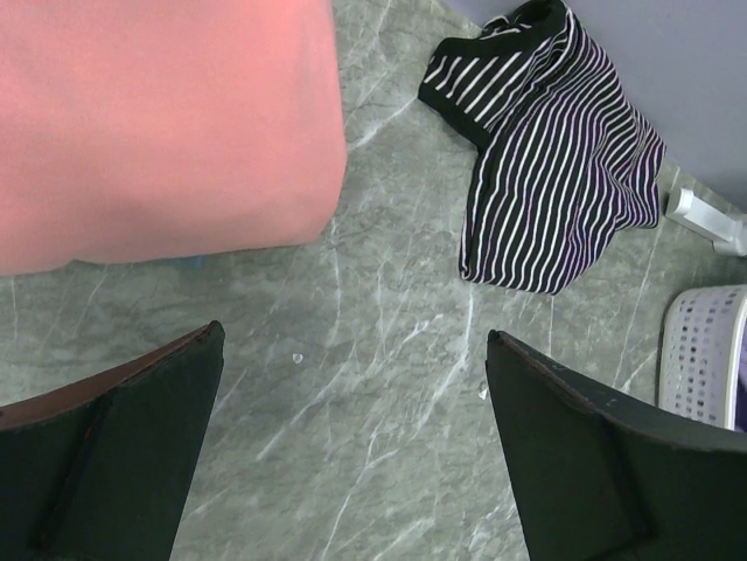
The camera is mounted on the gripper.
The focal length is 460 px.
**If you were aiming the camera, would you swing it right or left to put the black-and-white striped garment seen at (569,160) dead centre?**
right

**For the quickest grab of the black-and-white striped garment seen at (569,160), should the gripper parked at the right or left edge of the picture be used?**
right

